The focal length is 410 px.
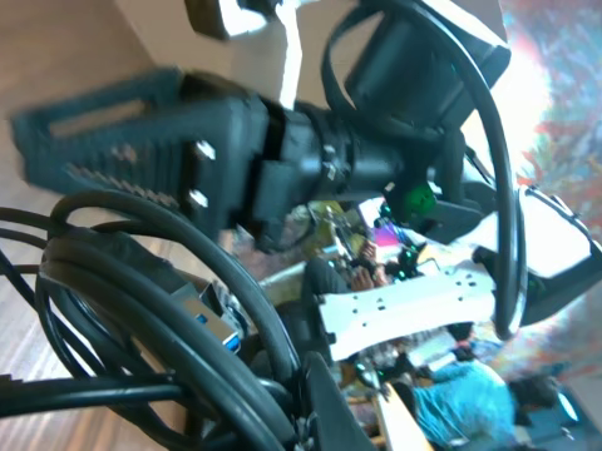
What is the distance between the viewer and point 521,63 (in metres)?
2.212

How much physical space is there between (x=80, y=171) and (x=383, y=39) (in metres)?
0.149

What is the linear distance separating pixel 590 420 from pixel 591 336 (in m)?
0.626

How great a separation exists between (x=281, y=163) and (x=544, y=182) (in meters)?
2.985

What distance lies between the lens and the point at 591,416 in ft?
9.560

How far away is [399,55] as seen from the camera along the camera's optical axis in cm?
19.6

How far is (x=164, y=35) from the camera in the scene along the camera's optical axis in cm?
76.0

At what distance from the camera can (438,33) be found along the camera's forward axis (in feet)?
0.601

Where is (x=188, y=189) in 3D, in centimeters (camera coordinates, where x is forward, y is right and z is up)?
(16.7, -4.7, 1.5)

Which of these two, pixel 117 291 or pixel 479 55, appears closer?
pixel 117 291

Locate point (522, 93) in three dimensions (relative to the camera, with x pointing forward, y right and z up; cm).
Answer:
(233.8, 126.4, 75.6)

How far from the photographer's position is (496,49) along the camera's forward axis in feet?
0.687

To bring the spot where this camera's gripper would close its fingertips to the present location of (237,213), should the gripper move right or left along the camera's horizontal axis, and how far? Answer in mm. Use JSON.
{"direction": "left", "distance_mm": 26}

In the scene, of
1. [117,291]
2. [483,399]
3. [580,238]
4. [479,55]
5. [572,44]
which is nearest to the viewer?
[117,291]

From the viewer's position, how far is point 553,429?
9.612ft

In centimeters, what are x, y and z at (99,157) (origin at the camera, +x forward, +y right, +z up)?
(14.8, -7.5, 2.5)

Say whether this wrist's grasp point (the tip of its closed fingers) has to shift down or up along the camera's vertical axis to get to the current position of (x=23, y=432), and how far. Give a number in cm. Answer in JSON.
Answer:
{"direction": "down", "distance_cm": 10.5}

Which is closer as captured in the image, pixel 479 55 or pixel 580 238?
pixel 479 55

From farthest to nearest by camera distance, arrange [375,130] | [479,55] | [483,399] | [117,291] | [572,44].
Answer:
[483,399] → [572,44] → [375,130] → [479,55] → [117,291]

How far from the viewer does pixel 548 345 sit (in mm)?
3234

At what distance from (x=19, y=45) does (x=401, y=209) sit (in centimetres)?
44.2

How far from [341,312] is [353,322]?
0.017 meters

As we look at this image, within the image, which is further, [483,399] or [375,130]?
[483,399]

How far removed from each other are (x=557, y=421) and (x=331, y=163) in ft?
11.893

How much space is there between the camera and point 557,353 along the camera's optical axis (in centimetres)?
325.7

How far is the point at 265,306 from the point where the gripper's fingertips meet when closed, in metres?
0.016

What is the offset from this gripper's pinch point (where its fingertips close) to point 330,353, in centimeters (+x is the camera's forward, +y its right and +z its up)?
(34.4, 3.5, -10.5)
